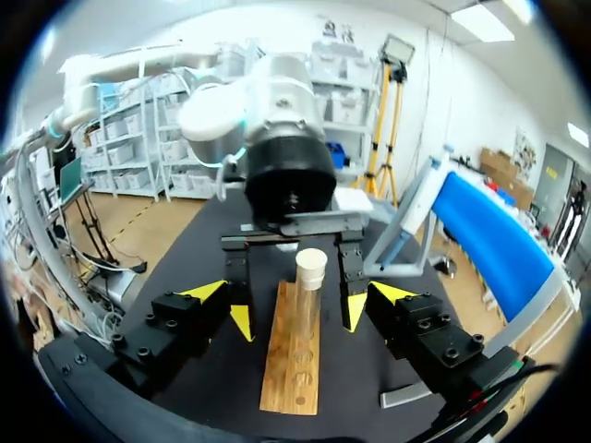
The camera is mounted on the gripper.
The test tube at 307,308 and the surface at 448,304: which is further from the camera?
the surface at 448,304

I'm trying to figure out if the surface at 166,273 or the surface at 174,201 is closer to the camera. Which?
the surface at 166,273

I want to know how far the surface at 278,303 is from the camera. Give it in meters.
~0.318 meters

Tell me the distance from the viewpoint to the surface at 328,98. Give it in meters.
~1.439 meters

How far is the surface at 174,201 away from the test tube at 307,308, in meters?
~2.546 meters

How far back from the lens is the surface at 389,108, in meters?
~1.860 meters

